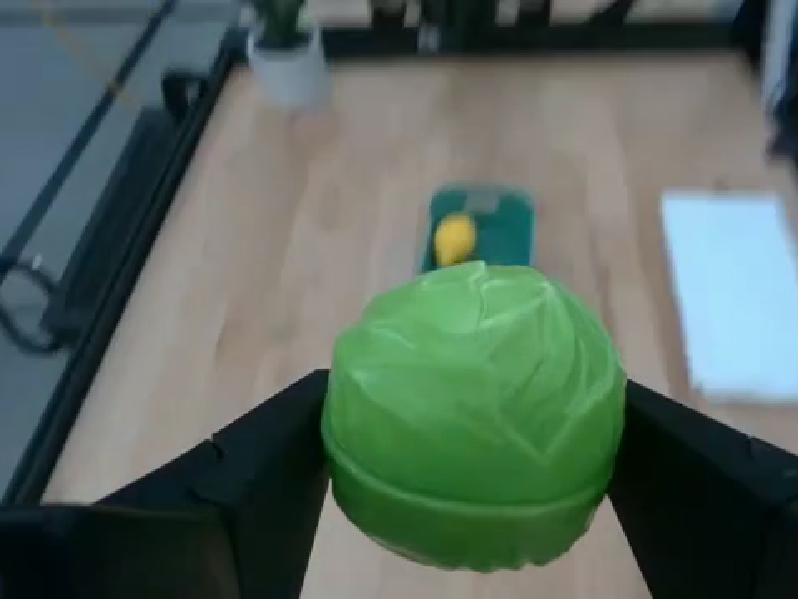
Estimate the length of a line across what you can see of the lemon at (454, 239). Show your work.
True span ≈ 4.1 cm
Endpoints: (434, 239), (476, 239)
Span in the image = 476 - 434 = 42 px
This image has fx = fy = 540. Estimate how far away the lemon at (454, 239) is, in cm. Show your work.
Depth = focal length * true span / span in the image = 540 * 4.1 / 42 = 52.7 cm
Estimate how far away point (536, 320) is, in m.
0.077
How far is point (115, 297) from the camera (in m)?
0.548
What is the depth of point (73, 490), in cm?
45.1
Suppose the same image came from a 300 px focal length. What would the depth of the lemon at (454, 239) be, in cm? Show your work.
Depth = focal length * true span / span in the image = 300 * 4.1 / 42 = 29.3 cm
